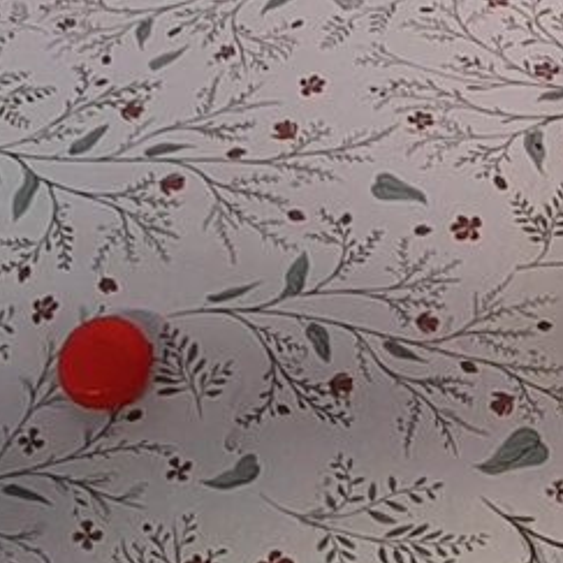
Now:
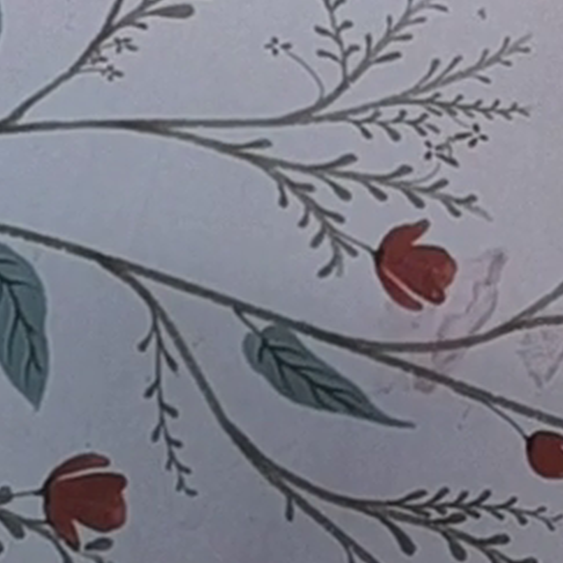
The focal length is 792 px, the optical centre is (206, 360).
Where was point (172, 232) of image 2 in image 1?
[362, 318]
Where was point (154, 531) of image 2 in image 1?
[360, 390]
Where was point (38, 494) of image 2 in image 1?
[328, 383]
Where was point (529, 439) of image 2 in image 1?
[461, 363]
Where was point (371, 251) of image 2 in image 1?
[415, 319]
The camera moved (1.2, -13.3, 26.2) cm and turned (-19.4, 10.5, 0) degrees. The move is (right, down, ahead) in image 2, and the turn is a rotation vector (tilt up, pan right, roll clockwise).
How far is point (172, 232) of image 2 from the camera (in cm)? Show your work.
Match in image 1: (362, 318)
Lens distortion: small
Without the rotation = (362, 318) rotated by (19.4, -10.5, 0) degrees = (220, 36)
Shift in y = 36 - 232 = -196 px
Pixels from centre = 36 - 360 = -324 px
Depth = (focal length * move down - pixels from centre * move ahead) / shift = (792 * (-13.3) - (-324) * 26.2) / (-196) = (-10533.6 - (-8488.8)) / (-196) = -2044.8 / (-196) = 10.4 cm
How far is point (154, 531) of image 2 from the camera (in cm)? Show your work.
Match in image 1: (360, 390)
Lens distortion: small
Without the rotation = (360, 390) rotated by (19.4, -10.5, 0) degrees = (215, 116)
Shift in y = 116 - 531 = -415 px
Pixels from centre = 116 - 360 = -244 px
Depth = (focal length * move down - pixels from centre * move ahead) / shift = (792 * (-13.3) - (-244) * 26.2) / (-415) = (-10533.6 - (-6392.8)) / (-415) = -4140.8 / (-415) = 10.0 cm
